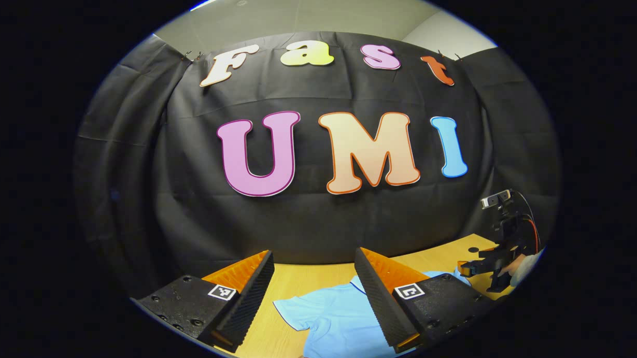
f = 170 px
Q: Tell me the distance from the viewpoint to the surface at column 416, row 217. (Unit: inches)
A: 19.9 inches.
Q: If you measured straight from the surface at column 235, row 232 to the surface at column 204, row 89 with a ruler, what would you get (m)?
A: 0.756 metres.
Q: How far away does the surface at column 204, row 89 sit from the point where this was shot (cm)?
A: 54.3 centimetres.
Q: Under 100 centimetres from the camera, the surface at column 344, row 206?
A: Yes.
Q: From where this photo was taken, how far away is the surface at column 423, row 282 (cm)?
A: 6.1 centimetres.
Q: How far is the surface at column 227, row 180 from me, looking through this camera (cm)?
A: 49.6 centimetres.
